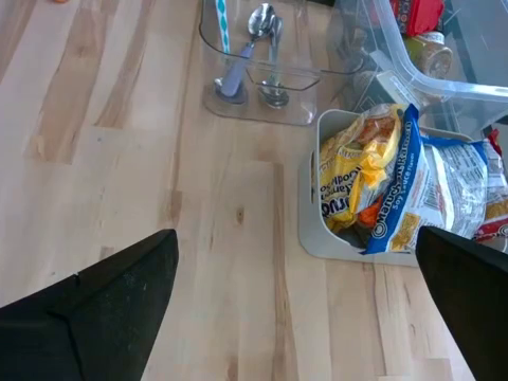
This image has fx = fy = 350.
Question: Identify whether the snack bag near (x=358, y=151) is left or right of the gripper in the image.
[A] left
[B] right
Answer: B

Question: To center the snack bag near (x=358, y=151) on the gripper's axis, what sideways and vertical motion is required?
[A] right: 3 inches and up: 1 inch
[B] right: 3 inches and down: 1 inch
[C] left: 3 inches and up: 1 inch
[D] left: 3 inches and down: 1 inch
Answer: B

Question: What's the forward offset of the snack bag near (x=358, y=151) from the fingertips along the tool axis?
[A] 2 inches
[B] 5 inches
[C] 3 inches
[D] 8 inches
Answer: D

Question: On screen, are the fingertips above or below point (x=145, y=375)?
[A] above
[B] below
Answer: A

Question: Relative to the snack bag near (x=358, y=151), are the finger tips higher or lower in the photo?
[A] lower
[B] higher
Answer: A

